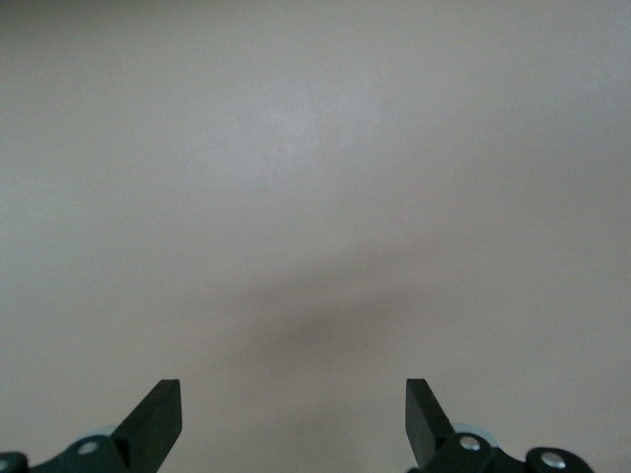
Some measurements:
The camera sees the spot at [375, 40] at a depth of 53.4 cm.
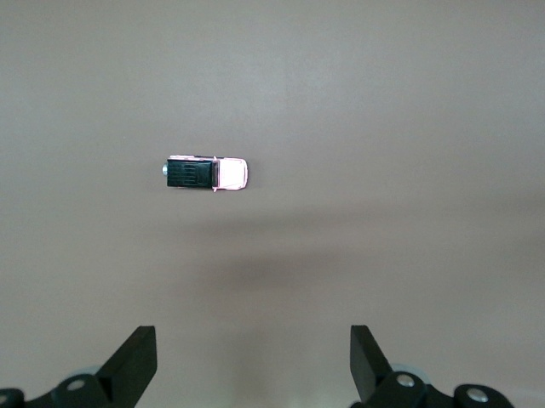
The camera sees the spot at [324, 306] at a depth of 60.2 cm.
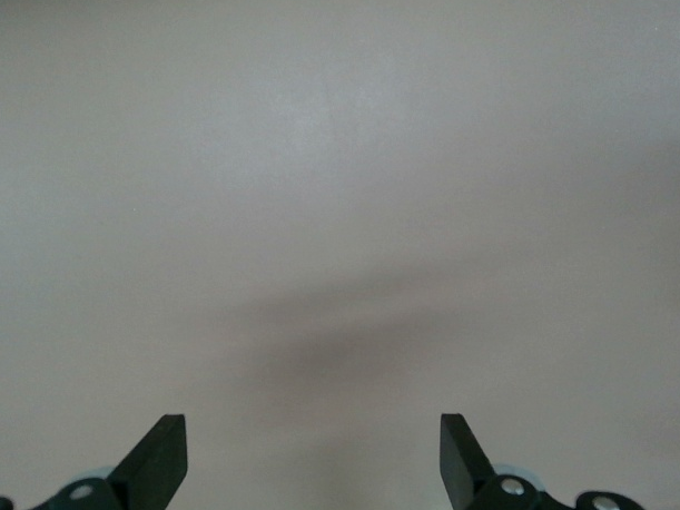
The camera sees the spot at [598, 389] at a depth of 59.4 cm.
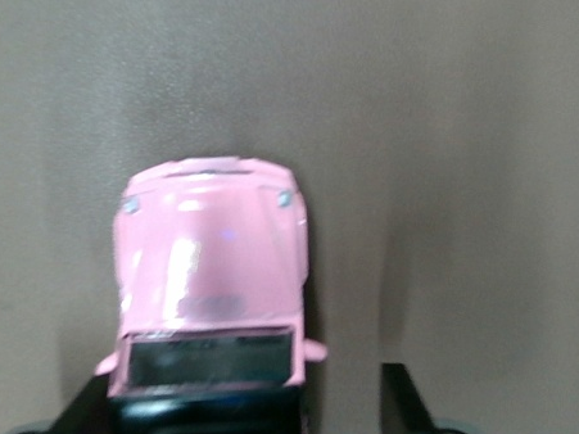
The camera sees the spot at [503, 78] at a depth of 15.2 cm.
